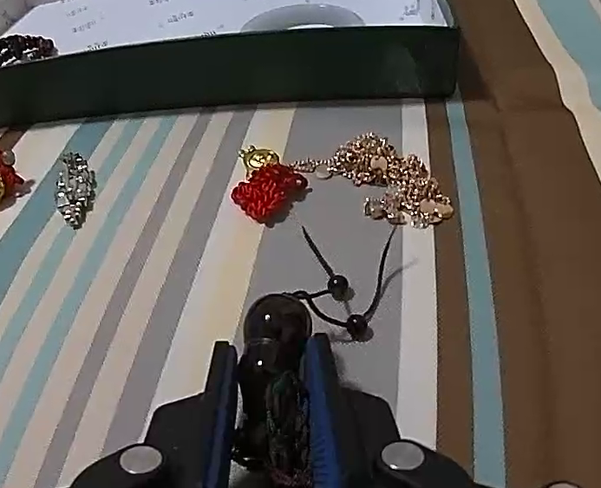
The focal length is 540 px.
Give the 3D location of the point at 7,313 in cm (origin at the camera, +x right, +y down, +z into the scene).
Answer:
(-9.8, 2.4, 15.8)

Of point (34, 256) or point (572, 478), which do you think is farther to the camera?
point (34, 256)

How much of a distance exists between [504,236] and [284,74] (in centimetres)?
11.5

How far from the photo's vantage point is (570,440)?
0.115 metres

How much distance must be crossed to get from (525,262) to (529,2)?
0.224 meters

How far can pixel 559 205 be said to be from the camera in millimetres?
171

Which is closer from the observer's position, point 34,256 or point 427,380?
point 427,380

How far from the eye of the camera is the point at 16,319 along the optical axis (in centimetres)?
15.6

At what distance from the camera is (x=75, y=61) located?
8.47 inches

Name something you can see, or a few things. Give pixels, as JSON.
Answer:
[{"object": "black bead cord", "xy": [281, 327]}]

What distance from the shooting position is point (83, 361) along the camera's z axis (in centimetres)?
14.4

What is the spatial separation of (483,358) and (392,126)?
110 mm

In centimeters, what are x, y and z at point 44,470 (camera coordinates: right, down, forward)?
(-6.7, 6.1, 12.0)

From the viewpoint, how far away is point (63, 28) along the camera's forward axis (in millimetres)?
337

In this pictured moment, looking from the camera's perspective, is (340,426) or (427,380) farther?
(427,380)

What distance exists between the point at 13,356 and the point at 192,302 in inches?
2.37

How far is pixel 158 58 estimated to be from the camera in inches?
8.44

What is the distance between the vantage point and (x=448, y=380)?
132 mm
